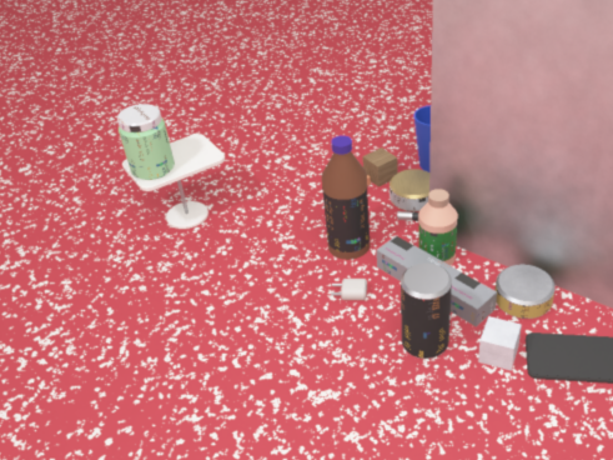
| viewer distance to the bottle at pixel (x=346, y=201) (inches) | 42 |
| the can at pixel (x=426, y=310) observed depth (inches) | 36 |
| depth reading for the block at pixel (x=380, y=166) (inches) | 49 |
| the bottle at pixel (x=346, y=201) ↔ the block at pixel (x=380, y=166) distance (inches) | 8 |
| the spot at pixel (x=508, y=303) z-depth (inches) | 39 |
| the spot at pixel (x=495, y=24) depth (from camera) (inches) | 34 |
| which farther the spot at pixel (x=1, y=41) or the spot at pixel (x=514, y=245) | spot at pixel (x=1, y=41) |
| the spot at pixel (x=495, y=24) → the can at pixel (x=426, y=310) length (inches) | 15 |
